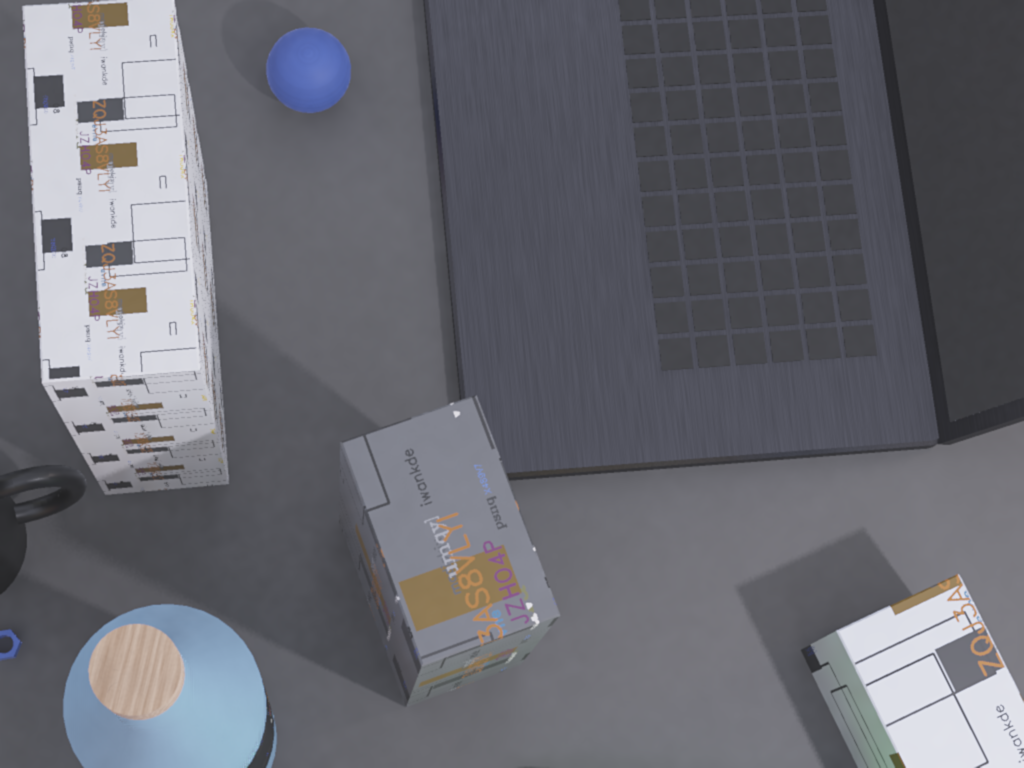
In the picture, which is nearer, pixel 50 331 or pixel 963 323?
pixel 50 331

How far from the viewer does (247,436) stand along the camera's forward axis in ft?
3.216

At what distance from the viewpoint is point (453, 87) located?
1023mm

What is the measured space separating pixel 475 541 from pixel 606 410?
8.11 inches

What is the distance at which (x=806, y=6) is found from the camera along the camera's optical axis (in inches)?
41.38

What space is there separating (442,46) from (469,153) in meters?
0.060

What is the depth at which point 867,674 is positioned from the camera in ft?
2.960

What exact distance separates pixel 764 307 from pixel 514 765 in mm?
262

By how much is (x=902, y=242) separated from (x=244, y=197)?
0.339 meters

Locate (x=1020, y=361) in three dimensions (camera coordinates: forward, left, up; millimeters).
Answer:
(955, -245, 11)

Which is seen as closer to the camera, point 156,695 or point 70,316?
point 156,695

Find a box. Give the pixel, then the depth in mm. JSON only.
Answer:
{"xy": [123, 244], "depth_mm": 771}

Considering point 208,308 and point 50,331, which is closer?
point 50,331

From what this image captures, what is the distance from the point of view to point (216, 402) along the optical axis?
2.951 ft

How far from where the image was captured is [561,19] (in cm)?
103.8

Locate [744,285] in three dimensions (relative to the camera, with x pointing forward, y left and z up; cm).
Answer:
(100.9, -11.8, 5.0)

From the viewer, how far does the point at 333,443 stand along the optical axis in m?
0.983

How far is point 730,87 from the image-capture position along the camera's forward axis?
3.401ft
